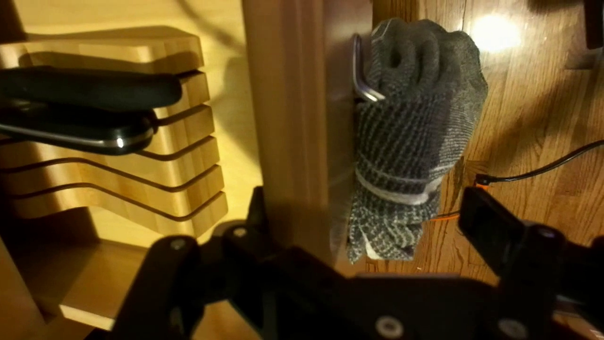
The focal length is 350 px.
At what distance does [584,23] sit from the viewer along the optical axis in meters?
0.770

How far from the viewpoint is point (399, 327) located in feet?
0.226

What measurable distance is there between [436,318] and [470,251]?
3.698 feet

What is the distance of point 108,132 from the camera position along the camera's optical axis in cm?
17.7

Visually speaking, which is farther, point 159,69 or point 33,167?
point 33,167

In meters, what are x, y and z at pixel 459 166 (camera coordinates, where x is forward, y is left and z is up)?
(0.983, -0.442, 0.011)

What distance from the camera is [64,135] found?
0.609 feet

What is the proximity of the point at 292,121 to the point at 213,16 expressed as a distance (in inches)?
5.10

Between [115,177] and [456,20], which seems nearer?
[115,177]

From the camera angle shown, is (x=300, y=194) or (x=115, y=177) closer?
(x=300, y=194)

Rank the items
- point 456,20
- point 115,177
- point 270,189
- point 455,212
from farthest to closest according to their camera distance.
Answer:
1. point 455,212
2. point 456,20
3. point 115,177
4. point 270,189

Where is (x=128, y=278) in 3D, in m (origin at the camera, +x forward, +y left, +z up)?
(0.302, 0.153, -0.094)

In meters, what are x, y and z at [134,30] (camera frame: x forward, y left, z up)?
(0.227, 0.111, 0.092)

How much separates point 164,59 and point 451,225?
104.0 centimetres

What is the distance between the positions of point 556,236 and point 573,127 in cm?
95.3

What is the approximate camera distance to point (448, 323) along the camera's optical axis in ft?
0.263

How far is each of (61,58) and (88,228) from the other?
0.633 ft

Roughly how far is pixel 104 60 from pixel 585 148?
1.050 m

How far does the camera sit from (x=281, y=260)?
0.092m

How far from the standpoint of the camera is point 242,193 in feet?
0.857

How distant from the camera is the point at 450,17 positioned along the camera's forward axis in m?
0.842

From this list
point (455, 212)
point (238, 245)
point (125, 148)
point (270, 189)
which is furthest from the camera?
point (455, 212)

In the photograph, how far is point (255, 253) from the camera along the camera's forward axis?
0.337 ft
